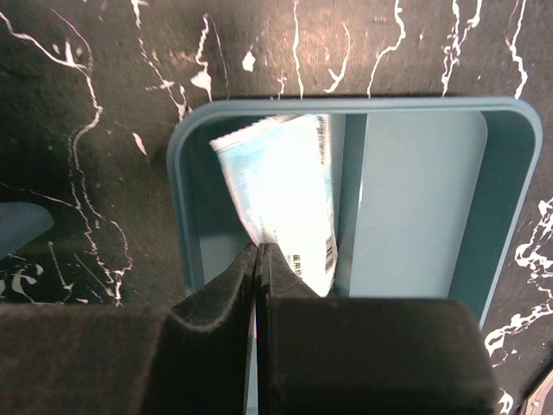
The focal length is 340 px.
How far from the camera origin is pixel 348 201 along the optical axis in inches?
6.77

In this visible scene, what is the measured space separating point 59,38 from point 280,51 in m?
0.087

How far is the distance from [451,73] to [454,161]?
0.142 ft

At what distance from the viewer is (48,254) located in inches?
6.57

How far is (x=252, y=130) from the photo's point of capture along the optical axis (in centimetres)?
12.7

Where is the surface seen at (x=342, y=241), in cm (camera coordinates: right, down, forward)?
(3.5, 1.7, 18.4)

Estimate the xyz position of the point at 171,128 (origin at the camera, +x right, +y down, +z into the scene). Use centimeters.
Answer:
(-4.7, -3.6, 14.9)

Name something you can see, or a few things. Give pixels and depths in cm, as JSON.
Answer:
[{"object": "white packet", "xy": [285, 181], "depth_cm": 13.7}]

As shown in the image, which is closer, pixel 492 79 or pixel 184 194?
pixel 184 194

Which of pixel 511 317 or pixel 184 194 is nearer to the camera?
pixel 184 194

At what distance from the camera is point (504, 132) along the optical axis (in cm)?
15.6

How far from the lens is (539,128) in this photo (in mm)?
140

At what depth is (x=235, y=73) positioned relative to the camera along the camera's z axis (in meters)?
0.143

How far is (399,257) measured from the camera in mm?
194

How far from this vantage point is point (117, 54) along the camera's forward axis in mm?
135

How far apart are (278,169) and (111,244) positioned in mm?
96

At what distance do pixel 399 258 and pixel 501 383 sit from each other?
0.157 m
